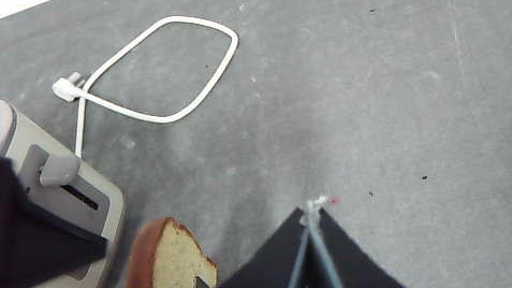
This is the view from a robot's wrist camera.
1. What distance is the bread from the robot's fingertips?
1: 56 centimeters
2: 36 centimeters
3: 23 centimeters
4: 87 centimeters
3
